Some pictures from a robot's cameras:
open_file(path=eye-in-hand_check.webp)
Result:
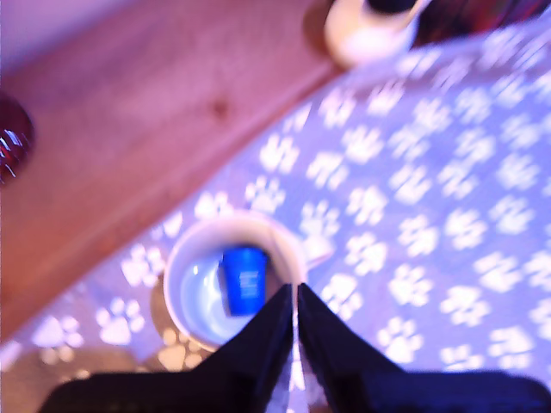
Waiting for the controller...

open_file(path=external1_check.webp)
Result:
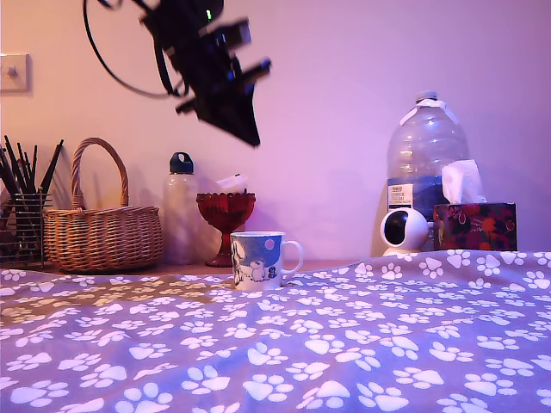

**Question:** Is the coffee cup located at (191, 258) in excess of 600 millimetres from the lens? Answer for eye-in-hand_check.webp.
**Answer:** No.

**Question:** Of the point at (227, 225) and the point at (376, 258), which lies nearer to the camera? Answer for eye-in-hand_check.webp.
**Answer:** The point at (227, 225).

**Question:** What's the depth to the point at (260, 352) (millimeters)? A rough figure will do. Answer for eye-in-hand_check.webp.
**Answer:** 83 millimetres.

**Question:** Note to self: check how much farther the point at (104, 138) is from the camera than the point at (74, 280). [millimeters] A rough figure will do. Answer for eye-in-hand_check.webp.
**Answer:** 50 millimetres.

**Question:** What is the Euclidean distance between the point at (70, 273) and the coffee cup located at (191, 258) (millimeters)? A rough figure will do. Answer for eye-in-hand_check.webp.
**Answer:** 124 millimetres.

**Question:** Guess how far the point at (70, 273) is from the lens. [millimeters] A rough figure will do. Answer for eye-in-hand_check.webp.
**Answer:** 322 millimetres.

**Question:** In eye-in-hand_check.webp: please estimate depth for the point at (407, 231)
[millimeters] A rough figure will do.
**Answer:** 350 millimetres.

